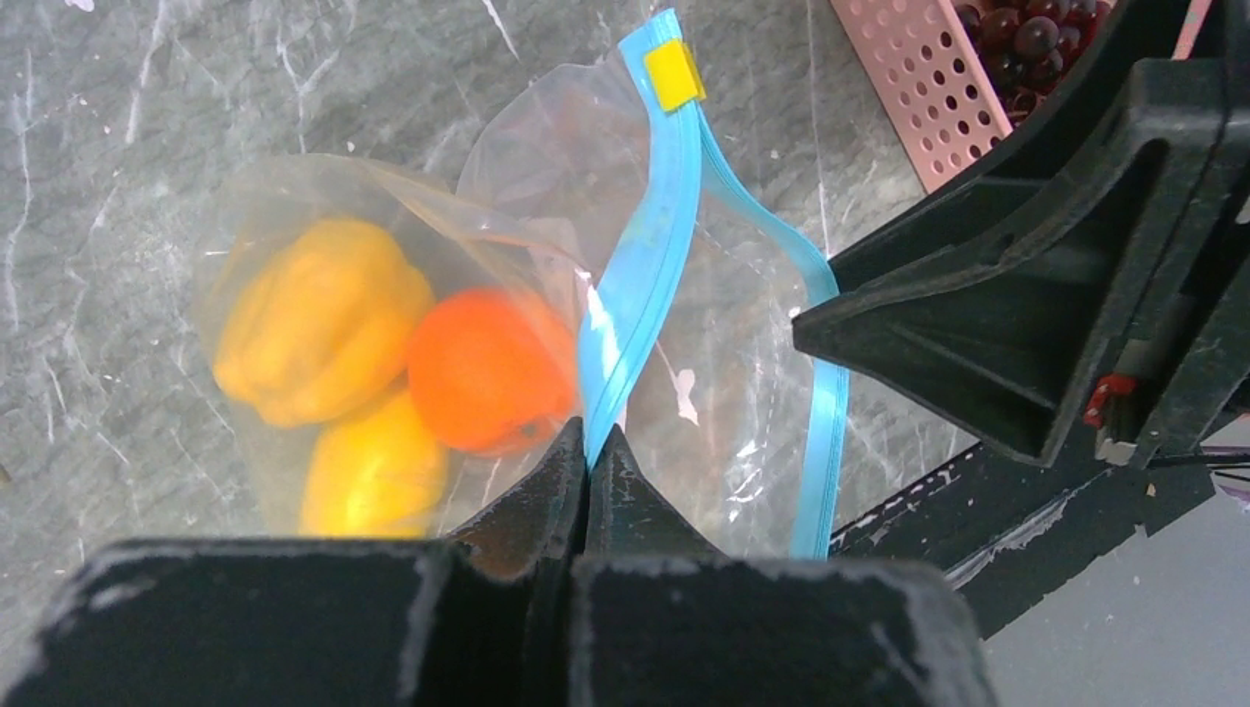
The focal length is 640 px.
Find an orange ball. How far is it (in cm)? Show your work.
Pixel: (493, 360)
Edge pixels: (488, 287), (494, 455)
Size in the image = √((494 − 488)² + (455 − 287)²) = 168 px
Actual size ≈ 7.5 cm
Distance from the camera = focal length × actual size / size in the image = 640 × 7.5 / 168 = 28.6 cm
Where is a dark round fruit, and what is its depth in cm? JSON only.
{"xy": [1035, 40], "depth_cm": 33.2}
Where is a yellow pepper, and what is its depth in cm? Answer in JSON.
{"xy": [375, 482], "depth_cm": 27.5}
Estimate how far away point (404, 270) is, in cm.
29.2
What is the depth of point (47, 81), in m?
0.300
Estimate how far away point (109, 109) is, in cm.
30.6
